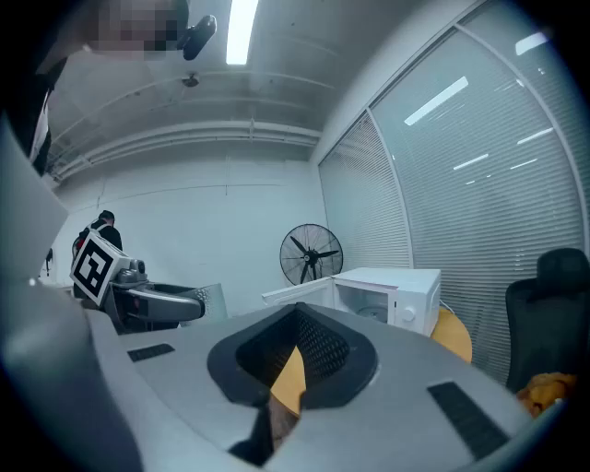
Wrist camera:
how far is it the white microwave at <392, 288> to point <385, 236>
approximately 766 mm

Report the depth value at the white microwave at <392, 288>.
approximately 401 mm

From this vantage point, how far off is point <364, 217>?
approximately 1238 mm

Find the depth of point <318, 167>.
approximately 1937 mm

